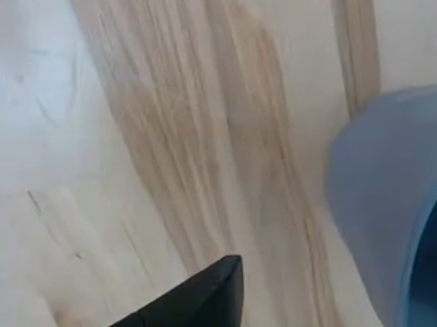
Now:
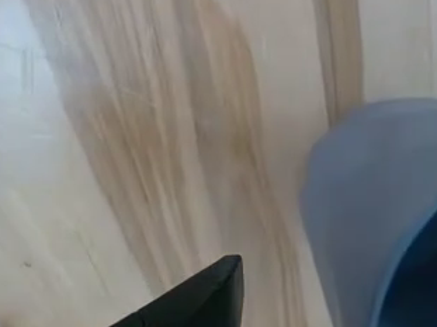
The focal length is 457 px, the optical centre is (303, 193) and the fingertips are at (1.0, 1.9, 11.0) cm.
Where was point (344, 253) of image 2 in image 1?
[369, 232]
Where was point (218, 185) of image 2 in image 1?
[249, 175]
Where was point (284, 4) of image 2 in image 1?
[305, 6]
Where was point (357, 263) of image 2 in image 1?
[382, 240]
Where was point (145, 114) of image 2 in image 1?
[182, 112]
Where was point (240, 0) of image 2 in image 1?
[265, 3]
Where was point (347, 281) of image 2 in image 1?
[376, 258]
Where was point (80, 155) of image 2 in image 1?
[124, 151]
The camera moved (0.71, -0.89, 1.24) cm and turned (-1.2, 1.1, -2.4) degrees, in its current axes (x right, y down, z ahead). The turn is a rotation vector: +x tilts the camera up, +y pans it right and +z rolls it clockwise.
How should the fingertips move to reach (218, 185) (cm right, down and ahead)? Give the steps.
Match in image 1: (249, 175)
Lens distortion: small
Without the rotation = (249, 175) rotated by (1.2, -1.1, 2.4) degrees = (241, 163)
Disparity in x = 241 − 218 = 23 px
Pixels from centre = 241 − 303 = -62 px
Depth = (focal length × move right − pixels from centre × move ahead) / disparity = (457 × 0.71 − (-62) × 1.24) / 23 = (324.47 − (-76.88)) / 23 = 401.35 / 23 = 17.4 cm
Right of the camera = (x − centre x) × depth / focal length = (218 − 303) × 17.4 / 457 = -3.2 cm
Down from the camera = (y − centre y) × depth / focal length = (185 − 193) × 17.4 / 457 = -0.3 cm
Offset = (right, down, depth) − fingertips = (-3.2, -0.3, 17.4) − (1.0, 1.9, 11.0) = (-4.2, -2.2, 6.4) cm
Would closing now pinch that exact spot? no
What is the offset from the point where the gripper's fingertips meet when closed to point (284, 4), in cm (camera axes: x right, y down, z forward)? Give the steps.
Match in image 1: (305, 6)
Lens distortion: small
Without the rotation = (305, 6) rotated by (1.2, -1.1, 2.4) degrees = (304, -5)
Disparity in x = 304 − 284 = 20 px
Pixels from centre = 304 − 303 = 1 px
Depth = (focal length × move right − pixels from centre × move ahead) / disparity = (457 × 0.71 − 1 × 1.24) / 20 = (324.47 − 1.24) / 20 = 323.23 / 20 = 16.2 cm
Right of the camera = (x − centre x) × depth / focal length = (284 − 303) × 16.2 / 457 = -0.7 cm
Down from the camera = (y − centre y) × depth / focal length = (4 − 193) × 16.2 / 457 = -6.7 cm
Offset = (right, down, depth) − fingertips = (-0.7, -6.7, 16.2) − (1.0, 1.9, 11.0) = (-1.7, -8.6, 5.2) cm
Would closing now pinch that exact spot? no
